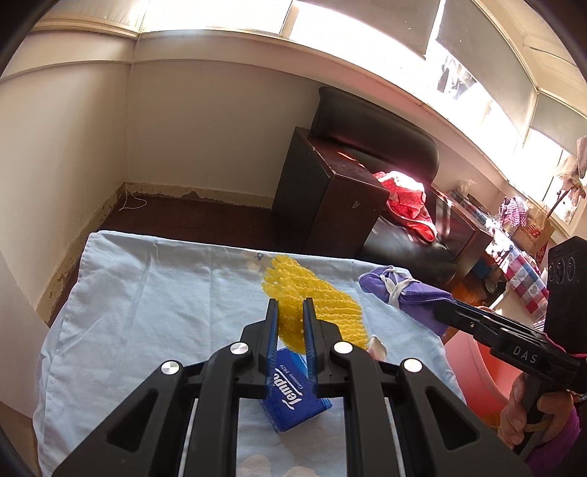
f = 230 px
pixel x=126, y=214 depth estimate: 976 millimetres.
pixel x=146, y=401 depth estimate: 48 millimetres.
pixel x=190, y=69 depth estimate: 739 millimetres.
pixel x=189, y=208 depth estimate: 1173 millimetres.
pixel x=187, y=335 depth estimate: 201 millimetres.
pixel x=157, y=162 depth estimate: 1044 millimetres.
